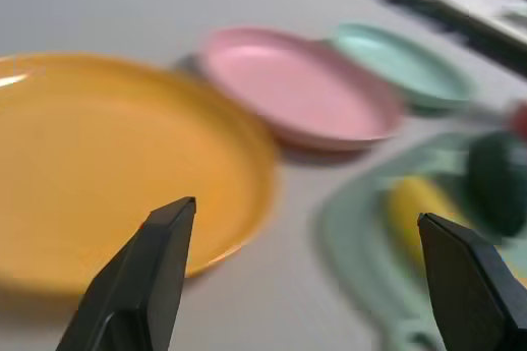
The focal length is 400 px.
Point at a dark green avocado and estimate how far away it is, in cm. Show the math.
Pixel: (501, 165)
Edges: (496, 231), (503, 131)
Size in pixels = sqrt((503 - 496)^2 + (231 - 131)^2) = 100 px
True size ≈ 8.0 cm
Depth = focal length * true size / size in pixels = 400 * 8.0 / 100 = 32.0 cm
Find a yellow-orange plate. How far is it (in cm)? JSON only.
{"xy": [71, 144], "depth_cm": 23.7}
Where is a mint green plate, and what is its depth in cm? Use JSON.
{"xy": [430, 83], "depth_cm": 48.6}
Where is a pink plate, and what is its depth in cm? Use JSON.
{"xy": [317, 99], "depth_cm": 37.3}
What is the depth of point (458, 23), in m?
0.827
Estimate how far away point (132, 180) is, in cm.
22.9
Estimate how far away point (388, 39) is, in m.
0.536
